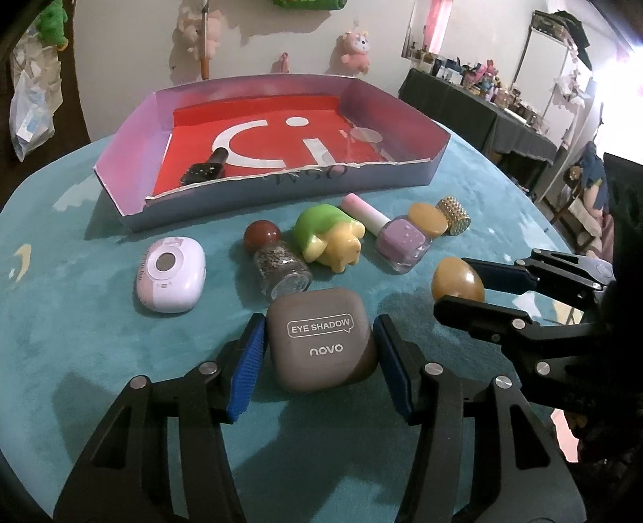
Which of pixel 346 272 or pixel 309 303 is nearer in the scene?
pixel 309 303

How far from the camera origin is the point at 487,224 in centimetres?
23.4

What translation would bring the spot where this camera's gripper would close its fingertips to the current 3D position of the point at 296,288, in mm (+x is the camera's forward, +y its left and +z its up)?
(11, 13, 17)

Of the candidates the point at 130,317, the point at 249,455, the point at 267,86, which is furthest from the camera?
the point at 267,86

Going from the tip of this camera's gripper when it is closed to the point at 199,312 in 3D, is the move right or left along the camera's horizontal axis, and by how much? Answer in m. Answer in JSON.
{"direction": "left", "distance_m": 0.073}

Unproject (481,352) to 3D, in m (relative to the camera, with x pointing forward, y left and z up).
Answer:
(0.140, -0.115, -0.068)

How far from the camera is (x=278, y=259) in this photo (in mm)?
138

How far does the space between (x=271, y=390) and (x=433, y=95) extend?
4.877ft

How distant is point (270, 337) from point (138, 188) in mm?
188

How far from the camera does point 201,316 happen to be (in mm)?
135

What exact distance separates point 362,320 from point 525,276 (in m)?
0.110

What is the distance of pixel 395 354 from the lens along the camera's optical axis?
0.087 metres

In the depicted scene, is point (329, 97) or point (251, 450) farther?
point (329, 97)

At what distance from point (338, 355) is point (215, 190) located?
13.3cm

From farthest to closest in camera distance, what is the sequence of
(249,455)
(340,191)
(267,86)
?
(267,86)
(340,191)
(249,455)

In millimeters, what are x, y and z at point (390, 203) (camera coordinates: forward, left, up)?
(225, -68, 51)

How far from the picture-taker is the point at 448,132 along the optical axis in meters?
0.210

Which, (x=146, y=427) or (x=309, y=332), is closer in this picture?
(x=146, y=427)

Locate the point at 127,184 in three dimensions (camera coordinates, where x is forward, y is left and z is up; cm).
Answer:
(15.8, 16.3, 6.1)

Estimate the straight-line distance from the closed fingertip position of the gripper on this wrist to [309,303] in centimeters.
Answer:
2.2

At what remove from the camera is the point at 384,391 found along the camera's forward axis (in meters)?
0.122

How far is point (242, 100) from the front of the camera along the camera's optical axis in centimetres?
29.3

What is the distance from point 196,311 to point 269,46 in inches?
49.52

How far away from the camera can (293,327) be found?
105 millimetres

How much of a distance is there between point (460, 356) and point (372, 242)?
0.108 m

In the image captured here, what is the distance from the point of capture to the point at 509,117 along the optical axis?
877 mm

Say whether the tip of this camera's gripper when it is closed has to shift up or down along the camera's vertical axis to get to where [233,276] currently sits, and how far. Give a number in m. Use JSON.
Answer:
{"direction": "up", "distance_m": 0.022}
